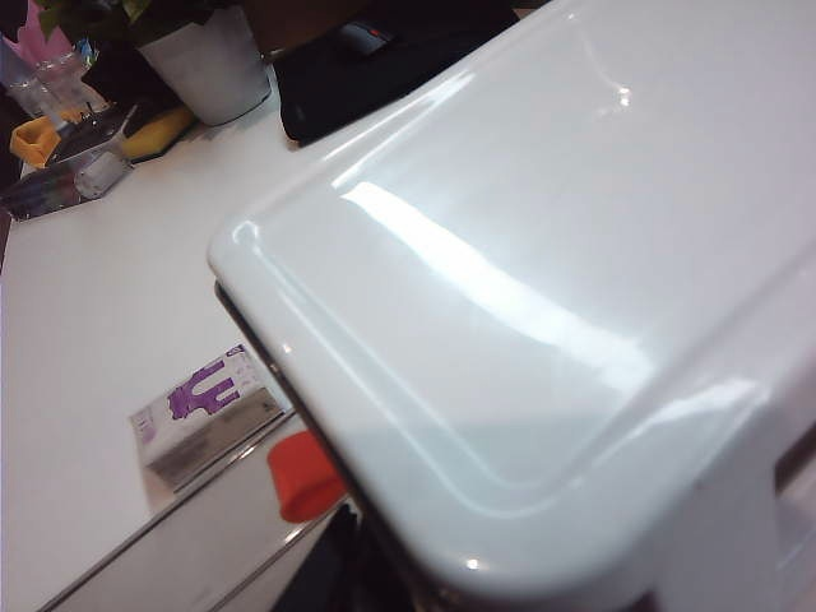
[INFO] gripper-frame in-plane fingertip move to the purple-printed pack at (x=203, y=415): Left 10.8 centimetres / down 13.2 centimetres.
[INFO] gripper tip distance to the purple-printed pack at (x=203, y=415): 24.1 centimetres.
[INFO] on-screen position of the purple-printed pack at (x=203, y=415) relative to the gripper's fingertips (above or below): Above.
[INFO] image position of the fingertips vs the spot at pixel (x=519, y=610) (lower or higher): Higher.
